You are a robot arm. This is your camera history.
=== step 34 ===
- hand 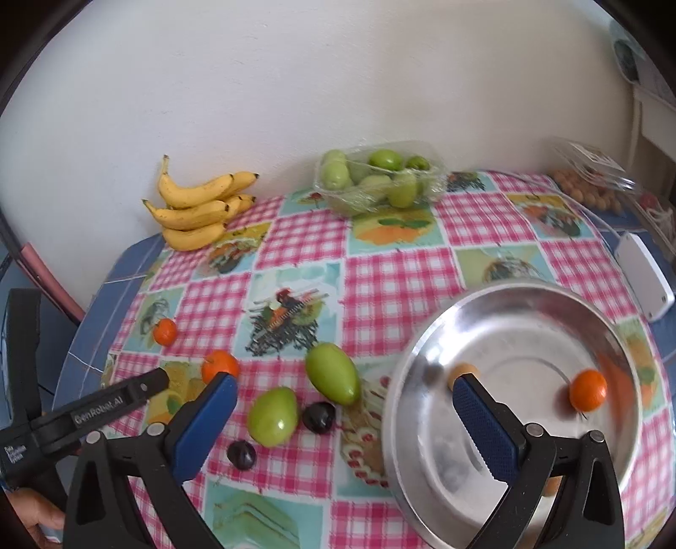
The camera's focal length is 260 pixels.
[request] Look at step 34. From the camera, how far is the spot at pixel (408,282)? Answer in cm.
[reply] 26.3cm
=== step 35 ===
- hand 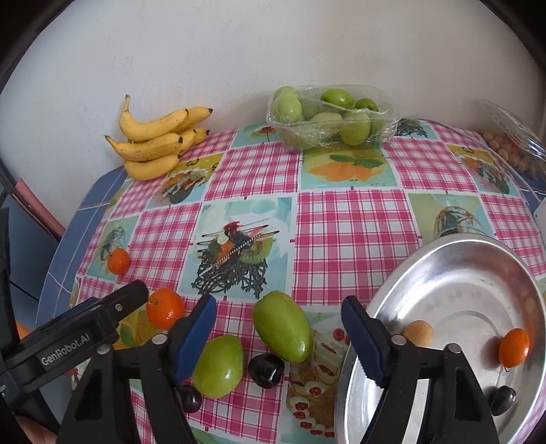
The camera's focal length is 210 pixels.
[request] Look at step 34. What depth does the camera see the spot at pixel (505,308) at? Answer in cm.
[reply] 20.0cm
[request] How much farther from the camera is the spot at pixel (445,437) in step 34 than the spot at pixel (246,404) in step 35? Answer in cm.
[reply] 3.5cm
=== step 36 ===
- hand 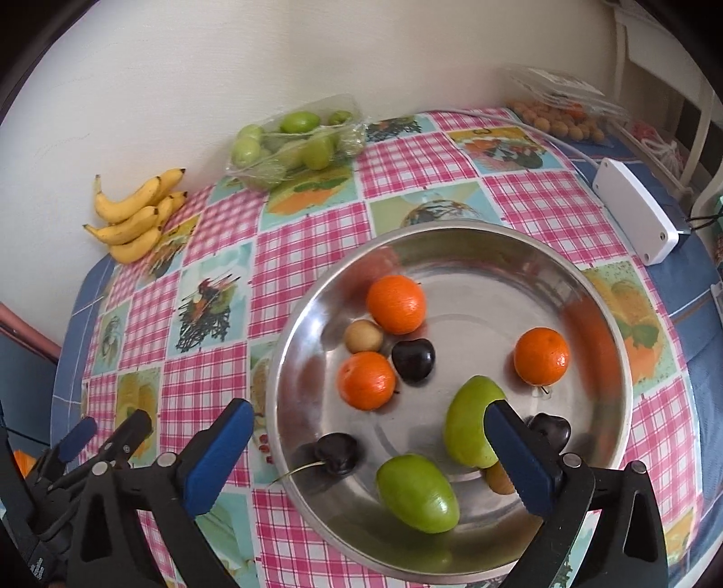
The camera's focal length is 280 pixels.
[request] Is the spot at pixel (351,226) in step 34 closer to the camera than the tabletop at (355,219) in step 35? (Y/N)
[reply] N
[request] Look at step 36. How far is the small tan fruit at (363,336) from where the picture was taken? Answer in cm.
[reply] 18.0cm
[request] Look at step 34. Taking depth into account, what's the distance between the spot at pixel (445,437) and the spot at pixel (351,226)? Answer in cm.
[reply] 27.8cm
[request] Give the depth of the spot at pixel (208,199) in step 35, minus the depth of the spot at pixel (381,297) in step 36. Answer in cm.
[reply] 8.7cm
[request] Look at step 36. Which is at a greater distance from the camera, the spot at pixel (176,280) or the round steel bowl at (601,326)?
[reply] The spot at pixel (176,280)
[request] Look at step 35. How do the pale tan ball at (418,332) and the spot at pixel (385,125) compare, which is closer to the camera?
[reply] The pale tan ball at (418,332)
